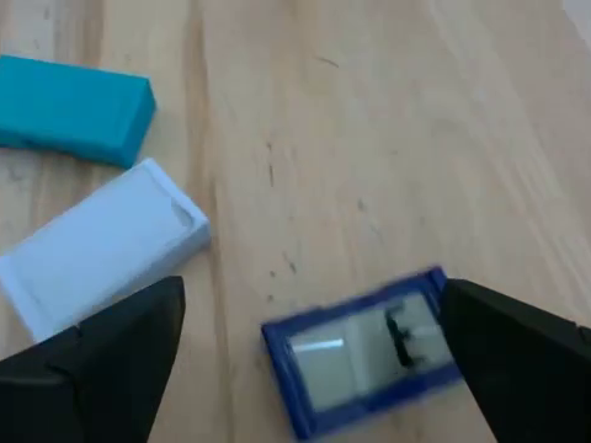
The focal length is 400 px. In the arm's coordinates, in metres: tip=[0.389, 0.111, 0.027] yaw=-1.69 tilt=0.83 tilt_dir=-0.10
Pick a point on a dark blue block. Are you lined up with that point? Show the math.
Dark blue block: at (368, 351)
Spot straight below the gripper: (306, 305)
Gap right in the picture ≈ 0.018 m
Gap up in the picture ≈ -0.014 m
Picture right, in the arm's axes = (cos(yaw), sin(yaw)) = (cos(-1.69), sin(-1.69)) = (-0.119, -0.993)
Picture up, in the arm's axes = (-sin(yaw), cos(yaw)) = (0.993, -0.119)
Move = gap right · picture right + gap up · picture up = 0.018 · (-0.119, -0.993) + (-0.014) · (0.993, -0.119) = (-0.016, -0.016) m
Target = tip + move = (0.389, 0.111) + (-0.016, -0.016) = (0.373, 0.095) m
Length of the move = √((-0.016)² + (-0.016)²) = 0.023 m
Lined up (within 0.02 m)? 0.023 ≥ 0.02, so no
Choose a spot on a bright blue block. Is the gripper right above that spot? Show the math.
Bright blue block: at (60, 108)
Spot straight below the gripper: (306, 305)
Gap right in the picture ≈ -0.088 m
Gap up in the picture ≈ 0.069 m
Picture right, in the arm's axes = (cos(yaw), sin(yaw)) = (cos(-1.69), sin(-1.69)) = (-0.119, -0.993)
Picture up, in the arm's axes = (-sin(yaw), cos(yaw)) = (0.993, -0.119)
Move = gap right · picture right + gap up · picture up = -0.088 · (-0.119, -0.993) + 0.069 · (0.993, -0.119) = (0.079, 0.079) m
Target = tip + move = (0.389, 0.111) + (0.079, 0.079) = (0.468, 0.190) m
Length of the move = √(0.079² + 0.079²) = 0.112 m
Lined up (within 0.02 m)? 0.112 ≥ 0.02, so no
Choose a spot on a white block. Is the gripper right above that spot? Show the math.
White block: at (97, 265)
Spot straight below the gripper: (306, 305)
Gap right in the picture ≈ -0.064 m
Gap up in the picture ≈ 0.010 m
Picture right, in the arm's axes = (cos(yaw), sin(yaw)) = (cos(-1.69), sin(-1.69)) = (-0.119, -0.993)
Picture up, in the arm's axes = (-sin(yaw), cos(yaw)) = (0.993, -0.119)
Move = gap right · picture right + gap up · picture up = -0.064 · (-0.119, -0.993) + 0.010 · (0.993, -0.119) = (0.018, 0.062) m
Target = tip + move = (0.389, 0.111) + (0.018, 0.062) = (0.407, 0.173) m
Length of the move = √(0.018² + 0.062²) = 0.065 m
Lined up (within 0.02 m)? 0.065 ≥ 0.02, so no
